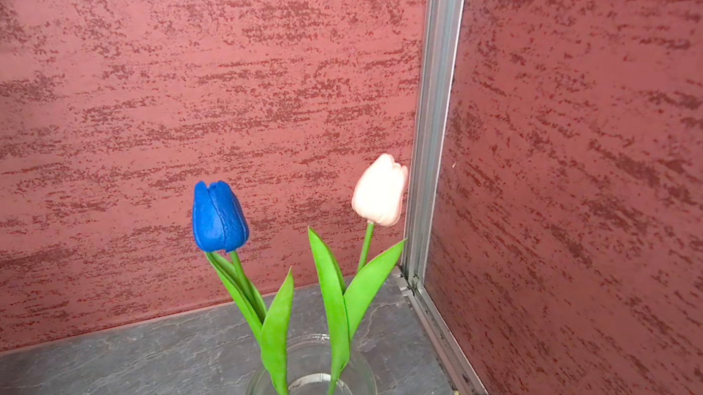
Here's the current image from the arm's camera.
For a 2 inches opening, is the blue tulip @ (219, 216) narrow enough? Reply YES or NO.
YES.
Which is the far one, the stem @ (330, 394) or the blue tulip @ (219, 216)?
stem
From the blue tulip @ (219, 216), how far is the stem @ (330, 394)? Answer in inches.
6
